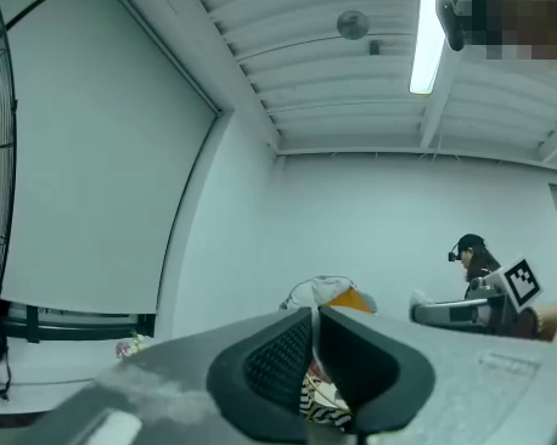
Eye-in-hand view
the point at (253, 86) depth estimate: 1.67 metres
the point at (434, 89) depth estimate: 0.93 metres
the point at (223, 57) depth estimate: 1.27 metres
the point at (434, 259) depth estimate: 1.46 metres
the point at (318, 150) depth estimate: 2.16 metres
